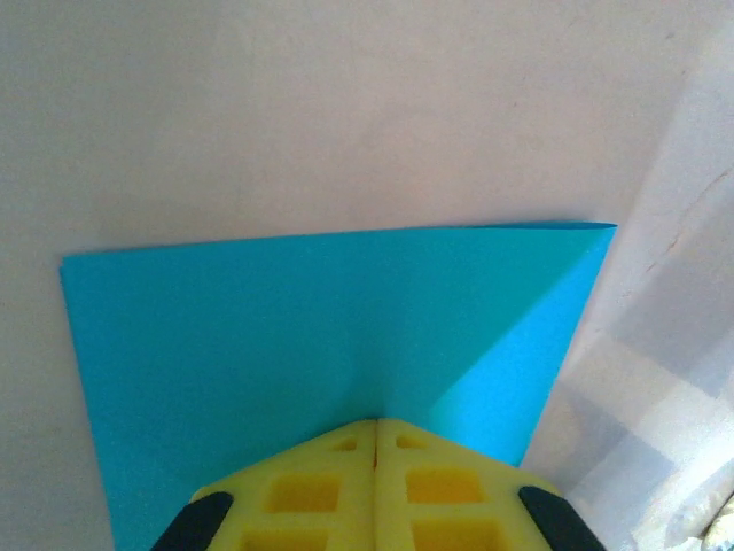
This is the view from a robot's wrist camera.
the spot at (192, 441) observed depth:
7.1 cm.
estimated depth of the spot at (716, 45):
9.2 cm.
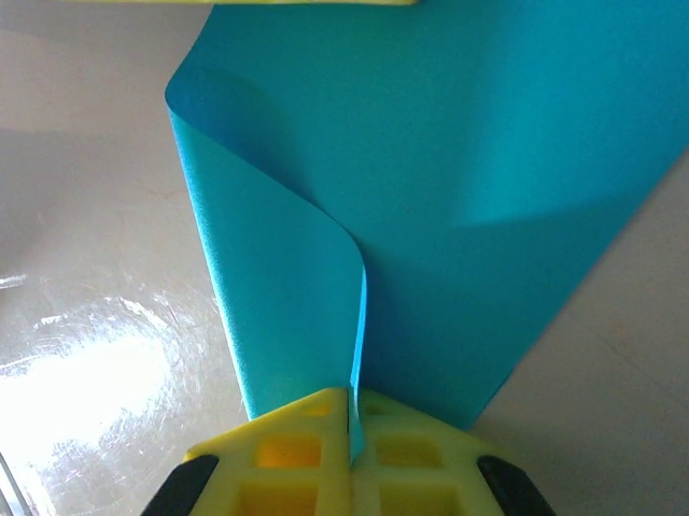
the spot at (204, 358) observed depth:
12.5 cm.
estimated depth of the spot at (371, 240):
8.5 cm.
